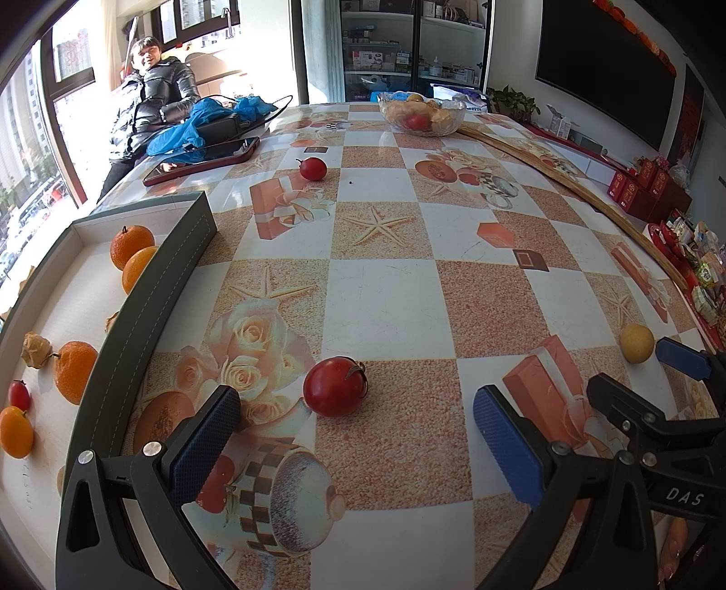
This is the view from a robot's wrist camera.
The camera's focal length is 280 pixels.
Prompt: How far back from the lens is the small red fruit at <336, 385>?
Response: 9.8cm.

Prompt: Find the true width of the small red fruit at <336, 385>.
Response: 2.4cm.

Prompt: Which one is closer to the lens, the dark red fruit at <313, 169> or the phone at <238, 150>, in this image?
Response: The dark red fruit.

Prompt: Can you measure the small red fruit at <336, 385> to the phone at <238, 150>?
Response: 32.2cm.

